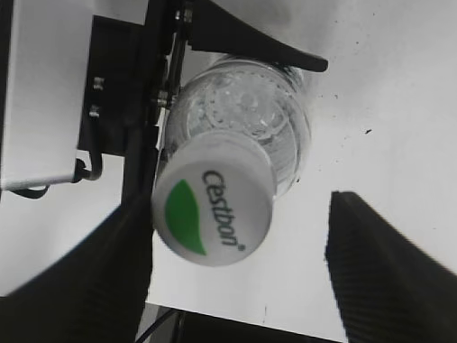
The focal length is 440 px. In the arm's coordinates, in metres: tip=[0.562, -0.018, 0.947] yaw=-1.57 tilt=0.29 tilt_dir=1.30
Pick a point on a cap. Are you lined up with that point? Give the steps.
Cap: at (214, 208)
Where the gripper would land: (241, 226)
Error right in the image ≈ -0.005 m
Error up in the image ≈ 0.008 m
Image right, in the arm's axes = (cos(yaw), sin(yaw)) = (cos(-1.57), sin(-1.57)) = (0.001, -1.000)
Image up, in the arm's axes = (-sin(yaw), cos(yaw)) = (1.000, 0.001)
Move = error right × image right + error up × image up = -0.005 × (0.001, -1.000) + 0.008 × (1.000, 0.001) = (0.008, 0.005) m
Goal = tip + move = (0.562, -0.018) + (0.008, 0.005) = (0.570, -0.013) m
Distance to move = √(0.008² + 0.005²) = 0.009 m
Lined up (within 0.02 m)? 0.009 < 0.02, so yes
